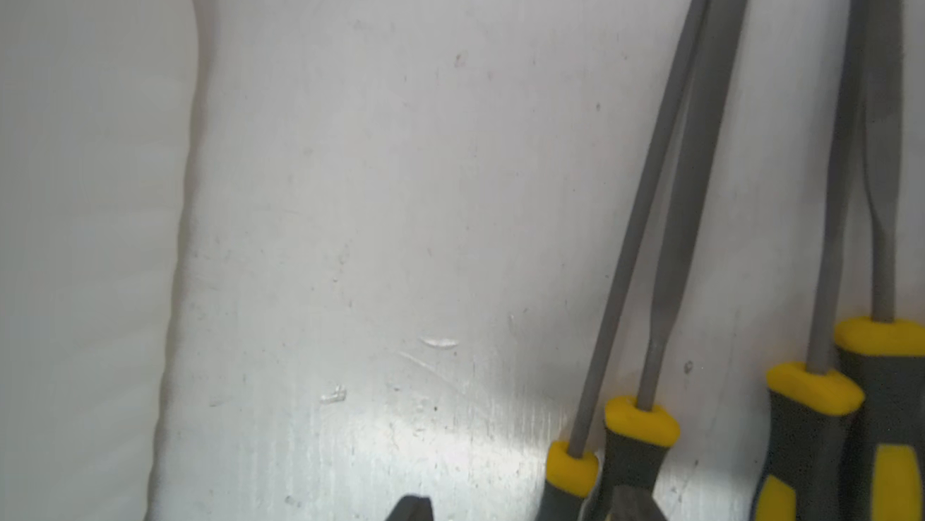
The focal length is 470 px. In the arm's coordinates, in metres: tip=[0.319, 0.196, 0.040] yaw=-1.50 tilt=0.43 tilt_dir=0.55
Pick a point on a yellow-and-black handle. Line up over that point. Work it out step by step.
Yellow-and-black handle: pixel (817, 401)
Going straight down, the gripper lands at: (502, 434)
Offset right in the picture ≈ 0.067 m
Offset up in the picture ≈ 0.019 m
Picture right, in the arm's axes = (cos(yaw), sin(yaw)) = (cos(-1.50), sin(-1.50)) = (0.071, -0.997)
Picture up, in the arm's axes = (-sin(yaw), cos(yaw)) = (0.997, 0.071)
Move = offset right × picture right + offset up × picture up = 0.067 × (0.071, -0.997) + 0.019 × (0.997, 0.071) = (0.024, -0.065) m
New position = tip + move = (0.319, 0.196) + (0.024, -0.065) = (0.343, 0.131) m
Length of the move = √(0.024² + (-0.065)²) = 0.069 m
Already lined up (within 0.02 m)? 0.069 ≥ 0.02, so no
